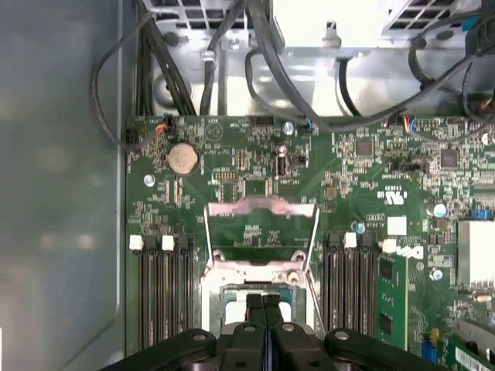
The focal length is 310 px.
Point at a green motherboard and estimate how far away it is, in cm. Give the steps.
Location: (382, 189)
Endpoints: (128, 241), (458, 243)
Apparent span = sqrt((458 - 128)**2 + (243 - 241)**2) = 330 px
True span ~ 21.9 cm
Depth = focal length * true span / apparent span = 310 * 21.9 / 330 = 20.6 cm
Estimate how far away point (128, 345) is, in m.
0.207
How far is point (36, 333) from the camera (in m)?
0.126
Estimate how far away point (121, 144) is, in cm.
18.8
